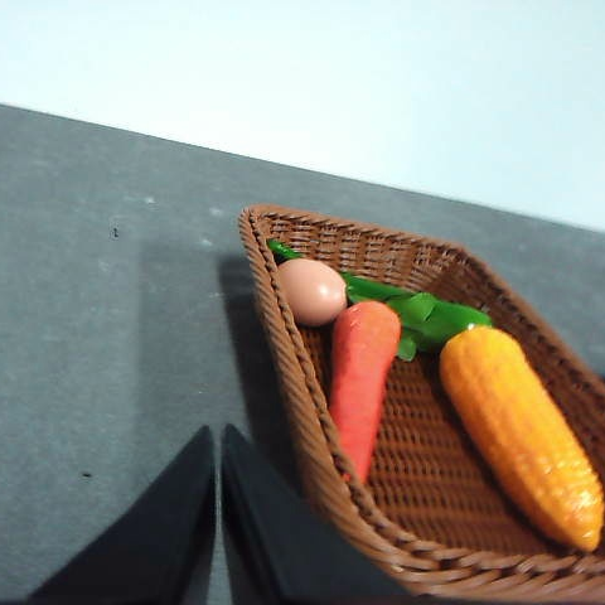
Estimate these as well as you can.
- the carrot located at (362, 385) sideways distance from gripper: Right: 3.0 inches.
- L/R of the basket located at (310, 415) w.r.t. gripper: Right.
- remaining end effector advance to the basket located at (310, 415): 4.0 inches.
